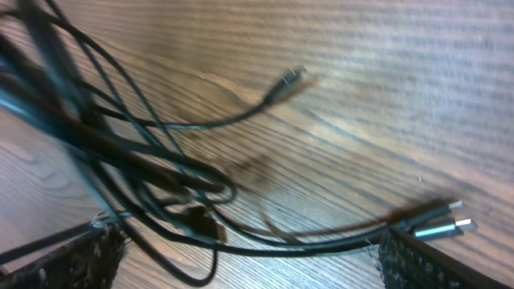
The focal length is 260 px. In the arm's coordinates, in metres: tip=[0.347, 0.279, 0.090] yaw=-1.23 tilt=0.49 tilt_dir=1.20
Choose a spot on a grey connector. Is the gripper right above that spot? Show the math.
Grey connector: pixel (446, 229)
Spot straight below the gripper: (307, 178)
Error right in the image ≈ 0.084 m
Error up in the image ≈ -0.021 m
Image right, in the arm's axes = (cos(yaw), sin(yaw)) = (cos(-1.23), sin(-1.23)) = (0.334, -0.942)
Image up, in the arm's axes = (-sin(yaw), cos(yaw)) = (0.942, 0.334)
Move = error right * image right + error up * image up = 0.084 * (0.334, -0.942) + (-0.021) * (0.942, 0.334) = (0.008, -0.086) m
Target = tip + move = (0.347, 0.279) + (0.008, -0.086) = (0.355, 0.193) m
Distance to move = sqrt(0.008^2 + (-0.086)^2) = 0.086 m
Lined up (within 0.02 m)? 0.086 >= 0.02, so no
